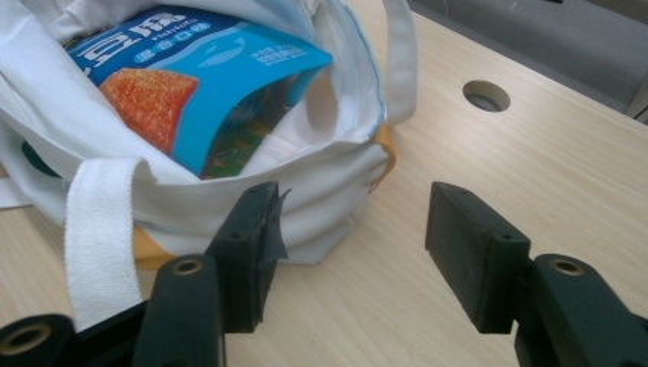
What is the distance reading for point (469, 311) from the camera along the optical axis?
3.11 inches

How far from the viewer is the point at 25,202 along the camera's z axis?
9.32 inches

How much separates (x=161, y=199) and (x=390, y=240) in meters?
0.160

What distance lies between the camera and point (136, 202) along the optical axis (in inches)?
5.55

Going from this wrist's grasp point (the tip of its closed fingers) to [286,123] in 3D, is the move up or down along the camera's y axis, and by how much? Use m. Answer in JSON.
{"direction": "up", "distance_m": 0.044}

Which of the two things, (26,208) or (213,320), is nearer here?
(213,320)

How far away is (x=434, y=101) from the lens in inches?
13.03

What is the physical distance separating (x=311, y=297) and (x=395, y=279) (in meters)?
0.059

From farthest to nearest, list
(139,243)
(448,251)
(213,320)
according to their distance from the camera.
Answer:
(139,243) → (448,251) → (213,320)

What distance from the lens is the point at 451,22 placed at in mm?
1668

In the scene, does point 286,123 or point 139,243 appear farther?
point 286,123

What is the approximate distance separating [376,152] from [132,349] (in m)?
0.150

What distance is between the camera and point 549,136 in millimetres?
314

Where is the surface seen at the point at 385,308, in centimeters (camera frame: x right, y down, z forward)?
(4.0, 8.1, 21.5)

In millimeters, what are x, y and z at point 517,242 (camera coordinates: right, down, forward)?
(41, 12, 69)

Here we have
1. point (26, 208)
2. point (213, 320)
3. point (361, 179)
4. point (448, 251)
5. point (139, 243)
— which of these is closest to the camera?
point (213, 320)

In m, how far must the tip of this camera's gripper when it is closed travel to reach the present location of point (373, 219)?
0.143

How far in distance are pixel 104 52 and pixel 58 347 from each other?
246mm

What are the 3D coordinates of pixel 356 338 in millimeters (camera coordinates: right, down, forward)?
(21, 95, 203)

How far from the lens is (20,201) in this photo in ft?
0.776

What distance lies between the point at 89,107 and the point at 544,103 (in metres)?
0.391

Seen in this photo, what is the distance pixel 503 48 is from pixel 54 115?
6.208ft

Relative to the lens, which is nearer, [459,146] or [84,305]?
[84,305]

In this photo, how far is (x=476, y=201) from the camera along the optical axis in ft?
0.286

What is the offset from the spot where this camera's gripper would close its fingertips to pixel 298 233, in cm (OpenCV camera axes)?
(-2.3, 2.1, 7.3)

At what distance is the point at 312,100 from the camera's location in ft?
0.730

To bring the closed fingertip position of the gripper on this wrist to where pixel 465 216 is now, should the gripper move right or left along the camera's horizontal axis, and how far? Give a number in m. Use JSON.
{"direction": "right", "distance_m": 0.026}
